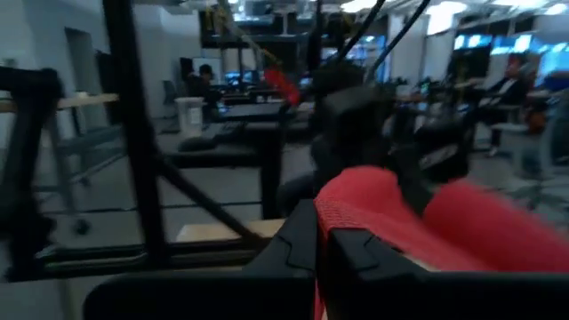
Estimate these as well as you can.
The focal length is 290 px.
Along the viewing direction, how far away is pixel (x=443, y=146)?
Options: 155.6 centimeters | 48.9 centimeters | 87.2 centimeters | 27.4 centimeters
27.4 centimeters
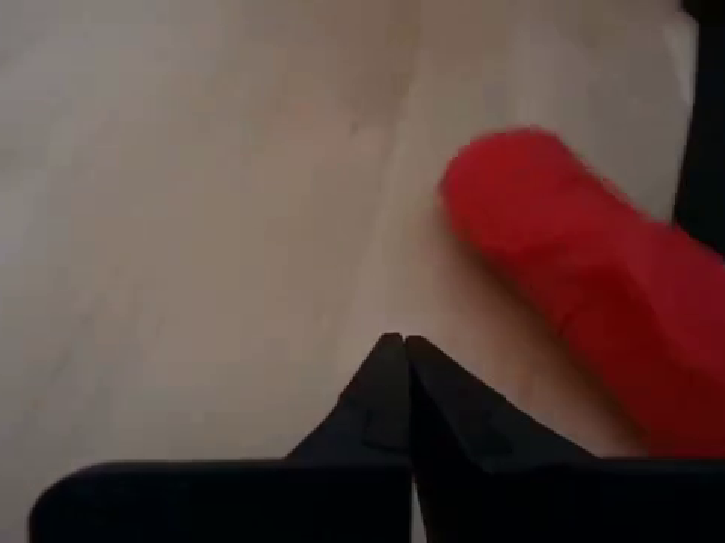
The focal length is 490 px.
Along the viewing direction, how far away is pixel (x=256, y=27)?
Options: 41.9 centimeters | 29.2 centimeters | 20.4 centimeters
20.4 centimeters
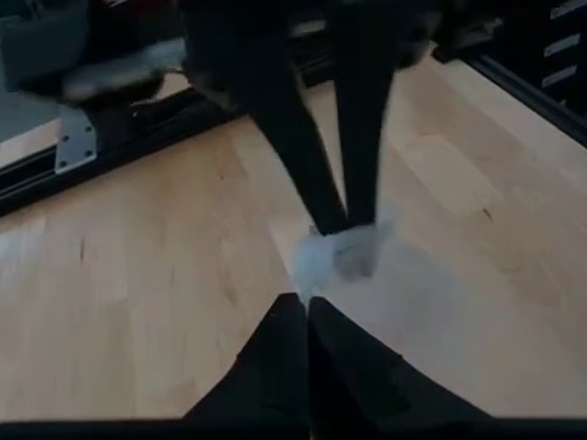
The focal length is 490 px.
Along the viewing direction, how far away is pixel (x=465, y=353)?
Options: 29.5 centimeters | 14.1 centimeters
29.5 centimeters
